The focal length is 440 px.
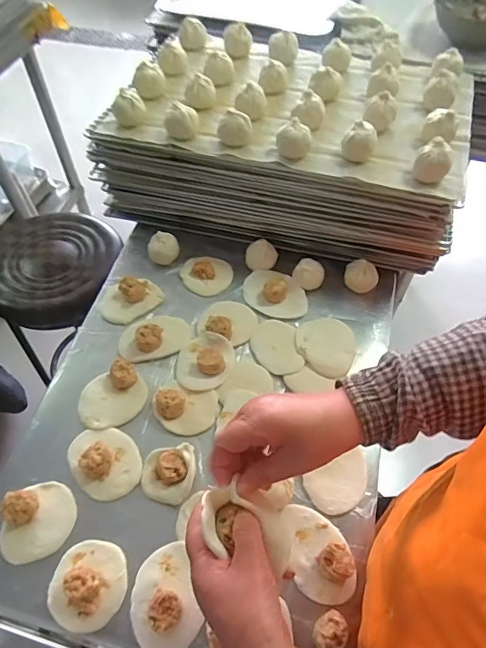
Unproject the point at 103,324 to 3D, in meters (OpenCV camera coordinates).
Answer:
(-0.226, 0.004, 0.715)

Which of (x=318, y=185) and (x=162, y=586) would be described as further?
(x=318, y=185)

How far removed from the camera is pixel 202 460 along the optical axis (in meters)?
0.58

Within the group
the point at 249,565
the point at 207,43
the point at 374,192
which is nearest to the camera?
the point at 249,565

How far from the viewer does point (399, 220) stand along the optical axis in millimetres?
709

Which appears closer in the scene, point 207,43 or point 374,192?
point 374,192

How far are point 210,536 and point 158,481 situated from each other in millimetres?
249

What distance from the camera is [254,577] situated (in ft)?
0.96

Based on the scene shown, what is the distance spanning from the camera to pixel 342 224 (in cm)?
74.8

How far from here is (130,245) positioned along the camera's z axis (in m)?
0.84

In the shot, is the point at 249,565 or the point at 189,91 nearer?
the point at 249,565

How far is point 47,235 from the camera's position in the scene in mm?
1058

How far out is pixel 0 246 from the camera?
103.4 cm

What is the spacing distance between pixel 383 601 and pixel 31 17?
1.80 m

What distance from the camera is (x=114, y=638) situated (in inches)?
17.96

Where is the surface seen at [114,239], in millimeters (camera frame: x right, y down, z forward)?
(-301, -193, 1062)

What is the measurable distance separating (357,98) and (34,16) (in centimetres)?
119.0

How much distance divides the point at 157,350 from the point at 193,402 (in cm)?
10.7

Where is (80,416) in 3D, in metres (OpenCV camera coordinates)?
(-0.231, 0.133, 0.613)

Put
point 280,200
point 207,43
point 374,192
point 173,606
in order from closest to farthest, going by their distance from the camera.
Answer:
point 173,606 < point 374,192 < point 280,200 < point 207,43

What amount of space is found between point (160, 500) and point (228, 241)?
0.48 meters

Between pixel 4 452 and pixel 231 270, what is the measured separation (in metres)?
1.09

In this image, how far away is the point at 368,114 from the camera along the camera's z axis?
28.90 inches
